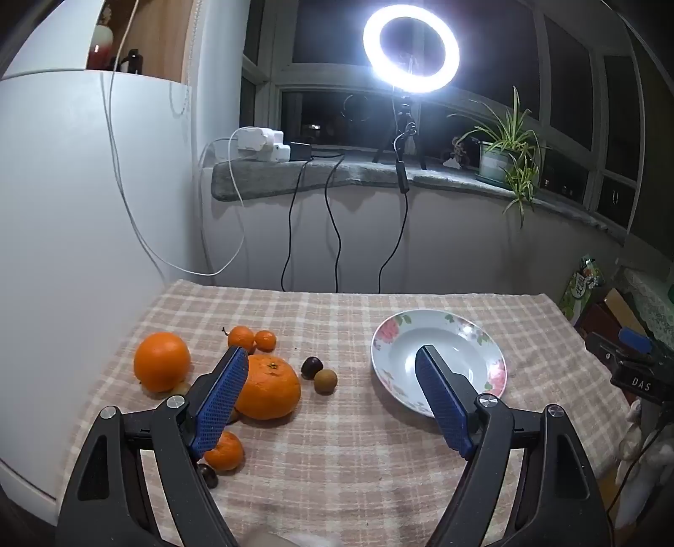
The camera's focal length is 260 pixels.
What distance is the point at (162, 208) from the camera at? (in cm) 39.0 centimeters.
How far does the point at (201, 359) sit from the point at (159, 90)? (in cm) 45.3 centimeters.
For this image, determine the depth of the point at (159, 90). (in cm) 28.1 centimeters.
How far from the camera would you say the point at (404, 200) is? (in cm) 53.2 centimeters.
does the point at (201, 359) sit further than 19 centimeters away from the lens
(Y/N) Y.
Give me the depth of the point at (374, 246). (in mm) 591 millimeters.
